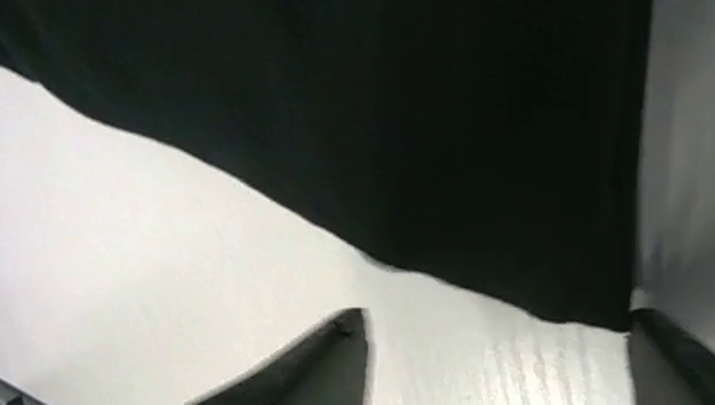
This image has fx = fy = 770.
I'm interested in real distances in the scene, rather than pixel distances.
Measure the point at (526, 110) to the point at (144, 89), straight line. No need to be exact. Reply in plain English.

Measured in 3D, the distance from the point at (526, 110) to the point at (144, 89) is 0.12m.

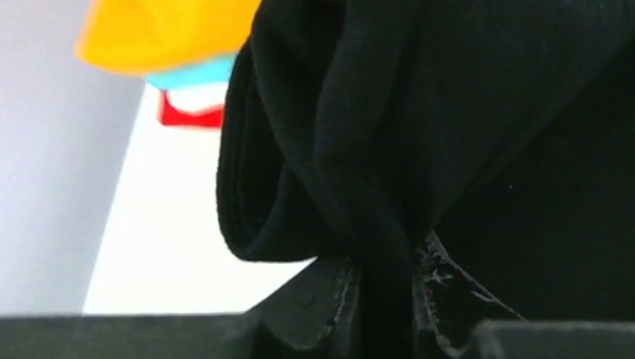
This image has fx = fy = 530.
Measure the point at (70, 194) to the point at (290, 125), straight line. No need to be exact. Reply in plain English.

Measured in 3D, the distance from the point at (70, 194) to the point at (290, 125) is 0.53m.

